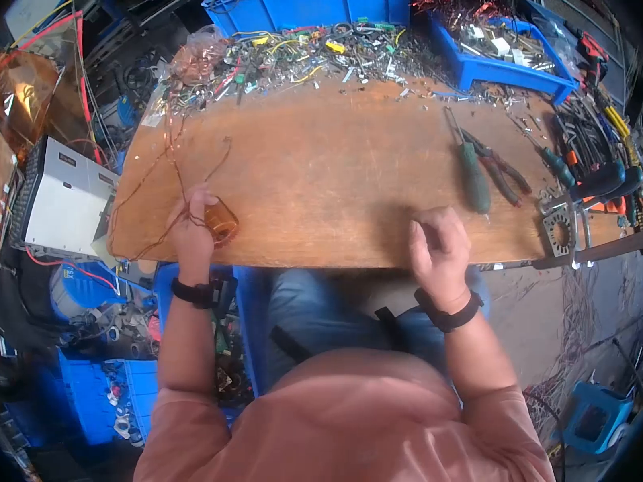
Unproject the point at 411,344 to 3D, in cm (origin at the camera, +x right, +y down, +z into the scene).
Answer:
(15.7, 17.9, 38.5)

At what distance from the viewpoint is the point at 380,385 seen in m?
0.26

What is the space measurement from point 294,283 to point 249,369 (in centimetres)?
32.3

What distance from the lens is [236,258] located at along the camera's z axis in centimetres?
37.4

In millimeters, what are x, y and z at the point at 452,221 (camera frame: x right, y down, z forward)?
(145, -21, 248)

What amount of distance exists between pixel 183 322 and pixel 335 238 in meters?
0.25

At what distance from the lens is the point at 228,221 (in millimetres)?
339

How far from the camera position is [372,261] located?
1.105ft

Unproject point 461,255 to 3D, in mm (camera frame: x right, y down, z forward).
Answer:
(157, 17, 246)

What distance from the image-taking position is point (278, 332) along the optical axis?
0.49 meters

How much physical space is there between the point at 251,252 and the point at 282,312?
22.7cm

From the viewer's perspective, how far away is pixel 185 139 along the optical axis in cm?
45.1

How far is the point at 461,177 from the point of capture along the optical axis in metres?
0.33

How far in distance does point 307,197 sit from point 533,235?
378 millimetres

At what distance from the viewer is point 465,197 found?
0.32 meters

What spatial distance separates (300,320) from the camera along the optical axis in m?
0.51
